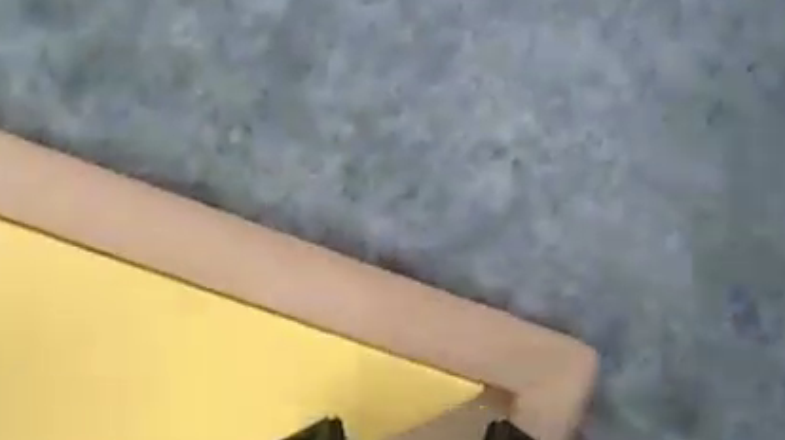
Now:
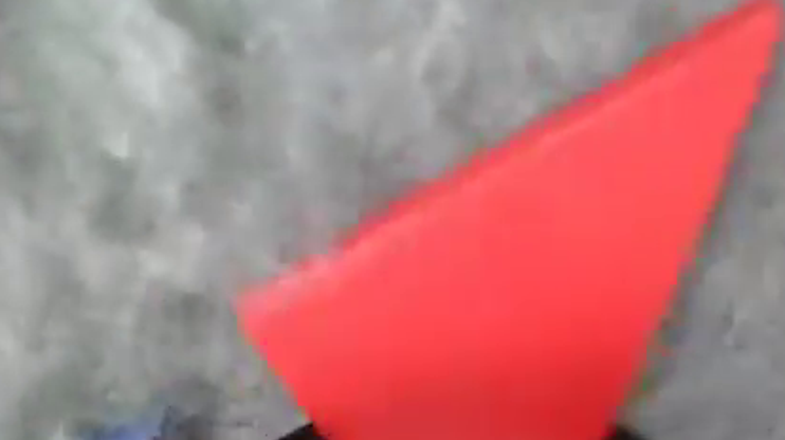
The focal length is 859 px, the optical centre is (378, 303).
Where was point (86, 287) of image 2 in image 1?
out of view
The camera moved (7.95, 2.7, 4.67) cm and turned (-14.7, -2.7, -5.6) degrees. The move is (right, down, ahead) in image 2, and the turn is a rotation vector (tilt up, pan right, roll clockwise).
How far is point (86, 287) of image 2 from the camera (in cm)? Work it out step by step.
In image 1: out of view, so can't triangulate
Depth ≈ 10.9 cm
